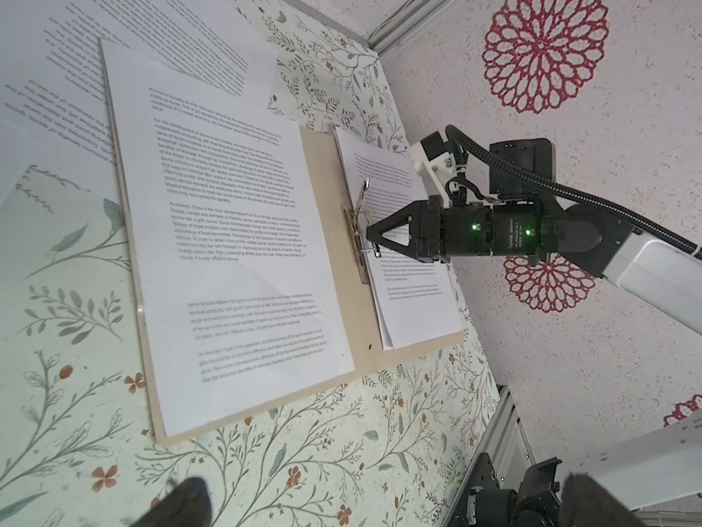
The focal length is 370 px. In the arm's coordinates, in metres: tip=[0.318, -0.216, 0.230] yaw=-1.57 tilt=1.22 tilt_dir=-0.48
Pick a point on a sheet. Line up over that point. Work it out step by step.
Sheet: pixel (232, 276)
Spot straight below the gripper: (79, 508)
Error right in the image ≈ 0.056 m
Error up in the image ≈ 0.171 m
Image right, in the arm's axes = (cos(yaw), sin(yaw)) = (cos(-1.57), sin(-1.57)) = (0.001, -1.000)
Image up, in the arm's axes = (-sin(yaw), cos(yaw)) = (1.000, 0.001)
Move = error right * image right + error up * image up = 0.056 * (0.001, -1.000) + 0.171 * (1.000, 0.001) = (0.171, -0.056) m
New position = tip + move = (0.318, -0.216) + (0.171, -0.056) = (0.489, -0.272) m
Distance to move = sqrt(0.171^2 + (-0.056)^2) = 0.180 m
Already lined up (within 0.02 m)? 0.180 >= 0.02, so no
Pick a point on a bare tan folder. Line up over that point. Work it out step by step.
Bare tan folder: pixel (373, 358)
Spot straight below the gripper: (79, 508)
Error right in the image ≈ 0.257 m
Error up in the image ≈ 0.154 m
Image right, in the arm's axes = (cos(yaw), sin(yaw)) = (cos(-1.57), sin(-1.57)) = (0.001, -1.000)
Image up, in the arm's axes = (-sin(yaw), cos(yaw)) = (1.000, 0.001)
Move = error right * image right + error up * image up = 0.257 * (0.001, -1.000) + 0.154 * (1.000, 0.001) = (0.154, -0.257) m
New position = tip + move = (0.318, -0.216) + (0.154, -0.257) = (0.472, -0.473) m
Distance to move = sqrt(0.154^2 + (-0.257)^2) = 0.300 m
Already lined up (within 0.02 m)? 0.300 >= 0.02, so no
